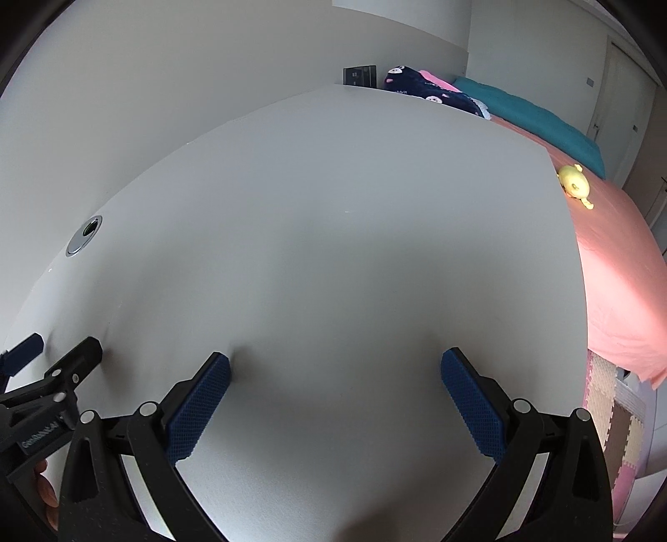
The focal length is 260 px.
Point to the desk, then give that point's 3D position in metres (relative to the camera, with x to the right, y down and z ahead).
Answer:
[333,208], at (-0.001, -0.054, 0.184)

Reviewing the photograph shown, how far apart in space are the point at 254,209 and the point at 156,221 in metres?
0.101

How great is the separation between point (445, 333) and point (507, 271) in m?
0.074

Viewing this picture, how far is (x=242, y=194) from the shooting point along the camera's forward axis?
7.89 inches

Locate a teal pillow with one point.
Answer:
[533, 114]

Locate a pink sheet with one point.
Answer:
(617,258)

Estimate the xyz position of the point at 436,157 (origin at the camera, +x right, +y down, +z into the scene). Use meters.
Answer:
(0.111, -0.135, 0.240)

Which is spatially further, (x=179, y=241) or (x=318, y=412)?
(x=179, y=241)

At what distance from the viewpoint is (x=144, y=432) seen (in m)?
0.049

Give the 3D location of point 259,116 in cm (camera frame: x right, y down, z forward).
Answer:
(-11.9, -26.1, 33.3)

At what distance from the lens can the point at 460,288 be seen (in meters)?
0.141

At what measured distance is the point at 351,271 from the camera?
15.0 centimetres

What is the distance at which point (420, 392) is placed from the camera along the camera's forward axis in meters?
0.108

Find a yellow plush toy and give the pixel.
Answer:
(575, 183)

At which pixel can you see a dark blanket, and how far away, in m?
(421, 87), 0.535 m

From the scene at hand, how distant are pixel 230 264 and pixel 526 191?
29.8 centimetres

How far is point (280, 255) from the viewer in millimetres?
158

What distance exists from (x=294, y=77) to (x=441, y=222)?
45.0 centimetres

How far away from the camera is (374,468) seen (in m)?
0.088

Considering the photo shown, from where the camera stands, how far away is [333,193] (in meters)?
0.195

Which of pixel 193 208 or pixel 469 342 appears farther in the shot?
pixel 193 208

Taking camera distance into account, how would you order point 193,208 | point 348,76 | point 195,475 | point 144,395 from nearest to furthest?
point 195,475, point 144,395, point 193,208, point 348,76
